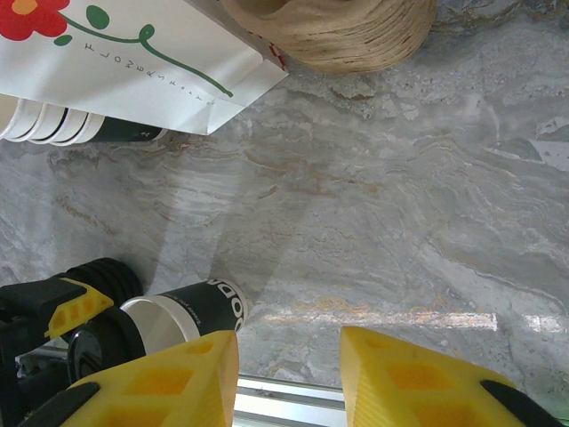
- If a robot told to pick up whichever of the lid near column 93, row 347 or the takeout coffee cup near column 191, row 307 is on the left grabbed the wrong one, which did it grab?
= the takeout coffee cup
- If the gripper slid straight sideways into the takeout coffee cup near column 191, row 307, which side of the takeout coffee cup near column 191, row 307, as the camera sees it, would take the hit, right or left?
= right
